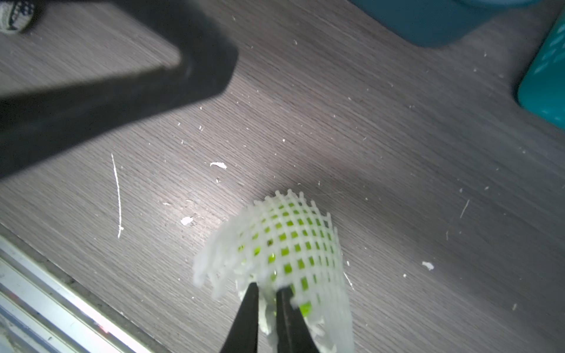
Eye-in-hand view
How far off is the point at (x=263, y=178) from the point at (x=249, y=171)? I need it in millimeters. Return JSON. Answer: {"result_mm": 15}
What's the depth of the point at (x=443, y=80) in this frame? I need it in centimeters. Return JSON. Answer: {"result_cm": 16.8}
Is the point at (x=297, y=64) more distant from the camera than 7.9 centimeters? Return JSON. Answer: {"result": true}
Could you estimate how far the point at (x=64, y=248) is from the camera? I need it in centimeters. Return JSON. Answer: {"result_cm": 20.5}
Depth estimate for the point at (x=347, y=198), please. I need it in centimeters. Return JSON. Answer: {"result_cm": 17.9}
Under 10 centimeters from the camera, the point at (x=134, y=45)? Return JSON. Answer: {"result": false}
